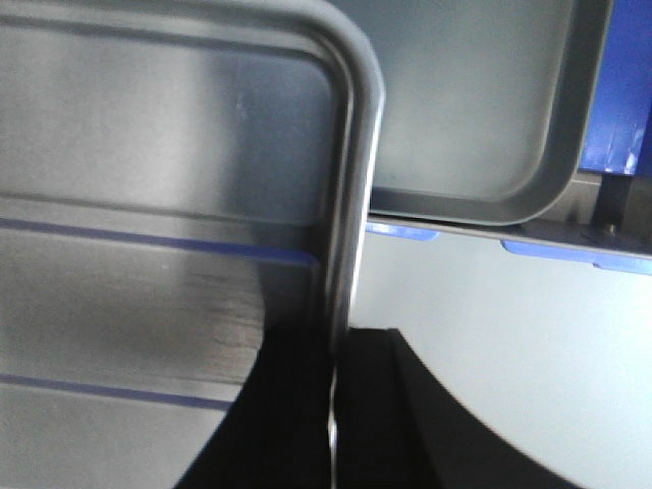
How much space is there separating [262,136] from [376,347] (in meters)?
0.056

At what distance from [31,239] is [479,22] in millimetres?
218

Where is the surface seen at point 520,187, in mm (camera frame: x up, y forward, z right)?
(20, 260, 100)

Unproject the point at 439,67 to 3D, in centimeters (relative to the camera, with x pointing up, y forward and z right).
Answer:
(8.0, 25.3, 5.7)

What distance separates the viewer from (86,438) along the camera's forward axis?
153mm

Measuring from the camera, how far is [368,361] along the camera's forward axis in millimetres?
101

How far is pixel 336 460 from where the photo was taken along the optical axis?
7.8 centimetres

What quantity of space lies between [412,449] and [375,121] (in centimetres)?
7.1

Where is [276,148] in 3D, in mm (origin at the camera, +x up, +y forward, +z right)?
(19, 122, -12)

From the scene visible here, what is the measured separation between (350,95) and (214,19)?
3.7 centimetres

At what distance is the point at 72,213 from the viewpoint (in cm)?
13.1

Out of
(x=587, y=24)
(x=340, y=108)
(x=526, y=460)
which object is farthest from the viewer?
(x=587, y=24)

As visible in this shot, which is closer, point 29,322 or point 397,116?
point 29,322

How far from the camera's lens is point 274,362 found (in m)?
0.103

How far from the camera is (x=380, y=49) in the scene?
0.251 m

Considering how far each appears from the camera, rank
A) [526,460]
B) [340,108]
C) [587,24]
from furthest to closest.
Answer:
1. [587,24]
2. [340,108]
3. [526,460]

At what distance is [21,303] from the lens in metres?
0.138

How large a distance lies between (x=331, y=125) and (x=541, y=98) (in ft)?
0.577

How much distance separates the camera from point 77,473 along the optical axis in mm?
158

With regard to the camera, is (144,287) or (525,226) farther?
(525,226)

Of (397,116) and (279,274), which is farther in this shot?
(397,116)

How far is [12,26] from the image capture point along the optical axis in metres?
0.124

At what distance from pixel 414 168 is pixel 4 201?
0.184 m
